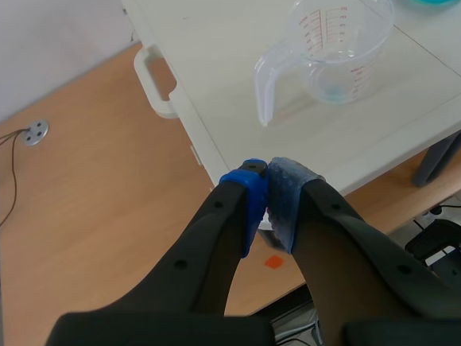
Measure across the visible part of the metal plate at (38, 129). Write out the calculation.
True size ~ 7.2 cm
Edges: (24, 143), (46, 121)
Size in the image = sqrt((46 - 24)**2 + (143 - 121)**2) = 31 px
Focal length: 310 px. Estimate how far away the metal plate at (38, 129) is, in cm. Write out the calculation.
Distance = focal length * true size / size in the image = 310 * 7.2 / 31 = 72.0 cm
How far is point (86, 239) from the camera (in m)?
0.586
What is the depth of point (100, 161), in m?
0.657
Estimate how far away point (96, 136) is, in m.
0.692
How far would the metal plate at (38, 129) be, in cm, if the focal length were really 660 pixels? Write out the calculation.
Distance = focal length * true size / size in the image = 660 * 7.2 / 31 = 153.3 cm
